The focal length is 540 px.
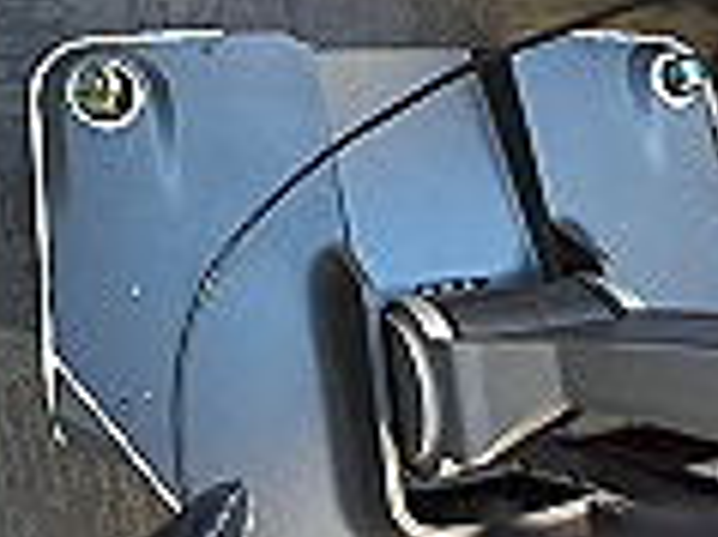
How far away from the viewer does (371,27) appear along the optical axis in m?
0.80

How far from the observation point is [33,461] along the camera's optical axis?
0.61m

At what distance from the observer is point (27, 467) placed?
60.6 cm

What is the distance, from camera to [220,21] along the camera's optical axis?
72.2 cm

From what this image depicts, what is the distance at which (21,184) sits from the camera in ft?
2.03

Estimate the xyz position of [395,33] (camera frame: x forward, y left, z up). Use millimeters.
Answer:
(809, -52, 346)

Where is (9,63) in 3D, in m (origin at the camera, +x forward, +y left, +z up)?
(0.622, 0.422, 0.249)

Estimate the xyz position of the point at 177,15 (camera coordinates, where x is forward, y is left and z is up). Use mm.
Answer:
(700, 239, 334)

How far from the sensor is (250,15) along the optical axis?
2.420 ft

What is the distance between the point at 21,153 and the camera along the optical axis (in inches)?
24.45

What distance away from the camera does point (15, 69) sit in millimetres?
624

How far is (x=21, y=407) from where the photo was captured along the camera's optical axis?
608mm
